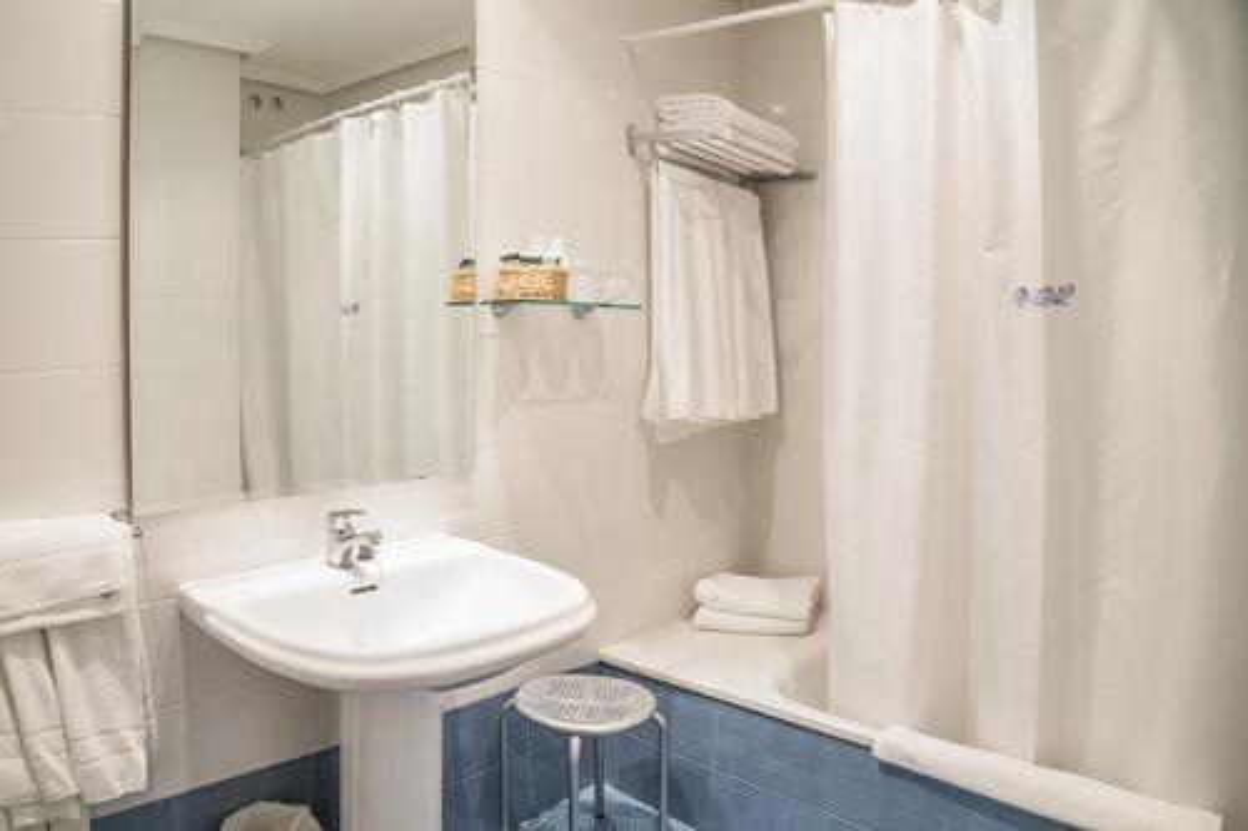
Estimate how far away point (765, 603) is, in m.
2.52
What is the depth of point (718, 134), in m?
2.31
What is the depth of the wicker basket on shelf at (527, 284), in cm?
193.0
